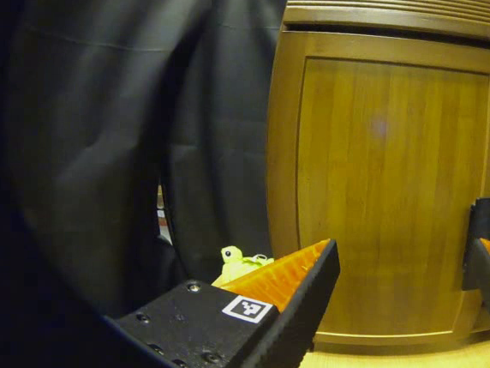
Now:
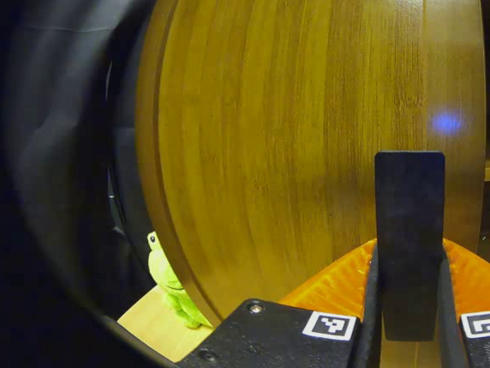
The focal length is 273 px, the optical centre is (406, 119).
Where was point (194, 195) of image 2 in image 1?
[328, 227]
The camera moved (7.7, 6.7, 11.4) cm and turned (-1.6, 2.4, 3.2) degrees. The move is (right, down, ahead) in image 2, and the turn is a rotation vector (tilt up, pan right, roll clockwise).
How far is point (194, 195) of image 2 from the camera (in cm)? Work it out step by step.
Same point in image 1: (328, 227)
Lens distortion: too large to triangulate
Depth ≈ 16.1 cm
